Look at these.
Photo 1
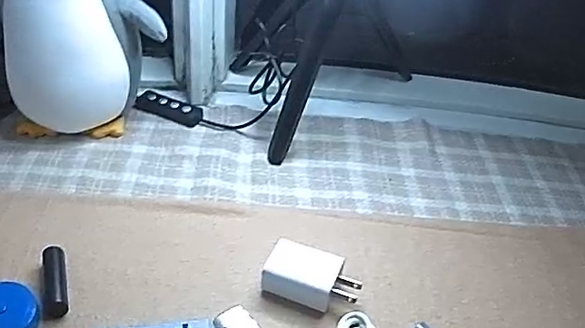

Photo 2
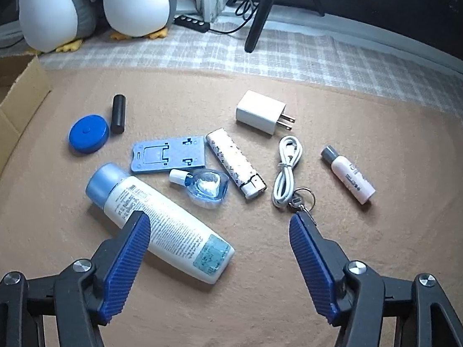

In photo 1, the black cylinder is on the left.
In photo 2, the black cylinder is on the left.
